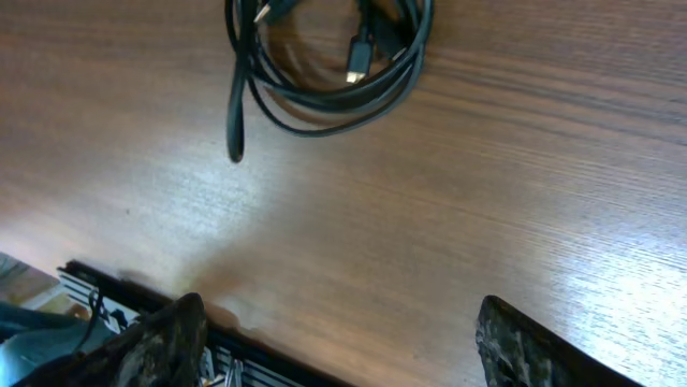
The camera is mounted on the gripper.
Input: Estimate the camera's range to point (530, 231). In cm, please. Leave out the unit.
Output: 24.0
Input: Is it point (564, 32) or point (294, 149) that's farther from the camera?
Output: point (294, 149)
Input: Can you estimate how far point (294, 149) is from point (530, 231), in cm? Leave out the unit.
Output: 18.8
